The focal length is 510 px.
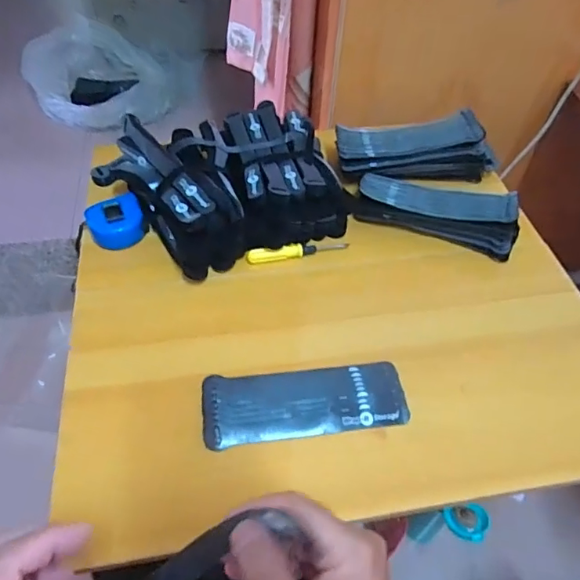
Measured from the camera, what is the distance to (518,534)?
93.3 cm

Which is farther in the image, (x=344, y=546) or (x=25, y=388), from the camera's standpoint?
(x=25, y=388)

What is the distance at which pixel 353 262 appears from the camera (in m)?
0.64

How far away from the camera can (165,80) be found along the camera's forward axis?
5.852ft

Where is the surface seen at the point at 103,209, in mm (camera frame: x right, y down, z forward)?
(-235, -101, 638)

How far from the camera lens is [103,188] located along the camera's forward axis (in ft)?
2.38

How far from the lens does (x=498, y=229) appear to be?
0.64 metres

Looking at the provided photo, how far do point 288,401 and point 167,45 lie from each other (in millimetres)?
1812

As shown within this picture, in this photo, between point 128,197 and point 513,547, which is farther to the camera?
point 513,547

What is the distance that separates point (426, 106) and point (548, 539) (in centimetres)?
81.8

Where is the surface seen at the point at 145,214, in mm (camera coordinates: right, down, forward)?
(-183, -96, 642)

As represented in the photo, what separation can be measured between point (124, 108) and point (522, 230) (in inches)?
53.45

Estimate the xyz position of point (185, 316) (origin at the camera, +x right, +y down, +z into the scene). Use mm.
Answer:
(-122, 31, 590)

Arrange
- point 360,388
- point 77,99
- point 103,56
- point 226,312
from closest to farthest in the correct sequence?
point 360,388, point 226,312, point 77,99, point 103,56

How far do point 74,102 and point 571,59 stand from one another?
1.40 m

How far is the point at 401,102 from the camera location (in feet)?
2.94

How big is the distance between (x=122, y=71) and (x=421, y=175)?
1458 millimetres

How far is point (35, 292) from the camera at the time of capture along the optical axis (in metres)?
1.16

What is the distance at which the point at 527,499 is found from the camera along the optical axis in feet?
3.11

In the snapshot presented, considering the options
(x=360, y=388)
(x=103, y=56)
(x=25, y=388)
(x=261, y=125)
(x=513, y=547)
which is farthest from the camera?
(x=103, y=56)

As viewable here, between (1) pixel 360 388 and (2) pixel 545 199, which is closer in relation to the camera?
(1) pixel 360 388

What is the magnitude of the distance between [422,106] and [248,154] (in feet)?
1.37

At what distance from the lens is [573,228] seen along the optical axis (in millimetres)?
952
